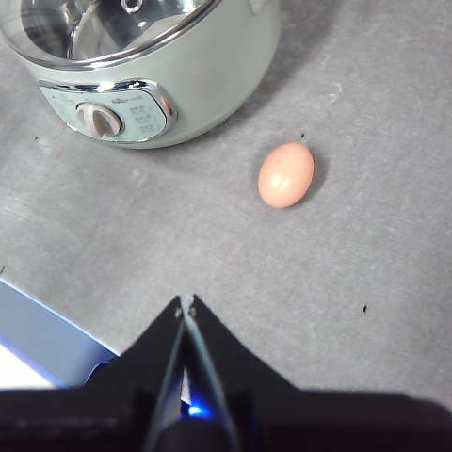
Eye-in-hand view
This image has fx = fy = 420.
Operator: If someone meant to list the lid at 56,33 and the egg at 286,169 from left to right but mistakenly went right to left, which would they name first, the lid at 56,33 or the egg at 286,169?
Robot: The egg.
Operator: Setting something down next to the lid at 56,33 but not between the egg at 286,169 and the lid at 56,33, which side of the lid at 56,33 should it go, right or left?
Robot: Left.
